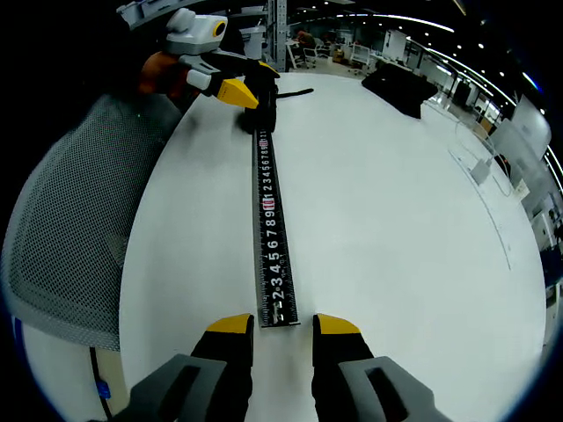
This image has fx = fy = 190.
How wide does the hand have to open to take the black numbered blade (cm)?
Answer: 2.5cm
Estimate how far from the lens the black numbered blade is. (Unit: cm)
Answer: 12.8cm
